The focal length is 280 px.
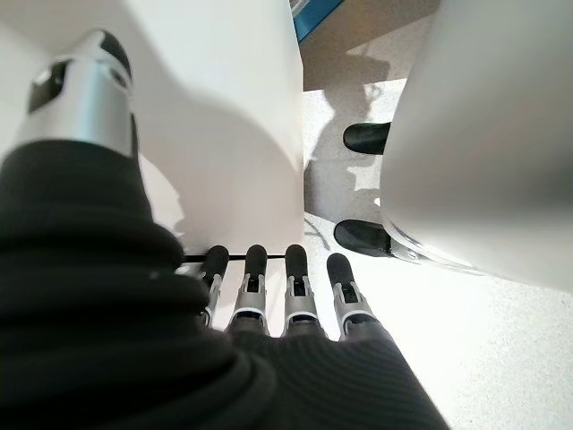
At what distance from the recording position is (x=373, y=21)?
0.658 metres

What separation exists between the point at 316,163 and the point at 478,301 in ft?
1.257

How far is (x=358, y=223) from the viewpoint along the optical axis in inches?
21.86

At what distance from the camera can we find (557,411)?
0.462m

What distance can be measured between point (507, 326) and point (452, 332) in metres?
0.090

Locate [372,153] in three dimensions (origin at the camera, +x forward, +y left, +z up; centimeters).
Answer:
(59.1, -21.9, 9.2)

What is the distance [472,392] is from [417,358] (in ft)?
0.318

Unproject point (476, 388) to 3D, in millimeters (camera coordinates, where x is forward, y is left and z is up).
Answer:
(489, -353, -322)

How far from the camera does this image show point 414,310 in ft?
1.713

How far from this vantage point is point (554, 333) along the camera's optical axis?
487 millimetres

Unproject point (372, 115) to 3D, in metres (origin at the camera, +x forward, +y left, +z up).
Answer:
(0.608, -0.225, 0.176)

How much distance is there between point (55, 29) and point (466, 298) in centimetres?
64.5

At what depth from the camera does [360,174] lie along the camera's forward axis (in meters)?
0.584

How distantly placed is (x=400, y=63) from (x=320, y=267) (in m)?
0.473

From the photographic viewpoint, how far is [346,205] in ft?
1.880

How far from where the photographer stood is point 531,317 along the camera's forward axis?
1.635ft

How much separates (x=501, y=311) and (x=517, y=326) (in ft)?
0.106

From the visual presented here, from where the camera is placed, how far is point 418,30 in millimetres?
640
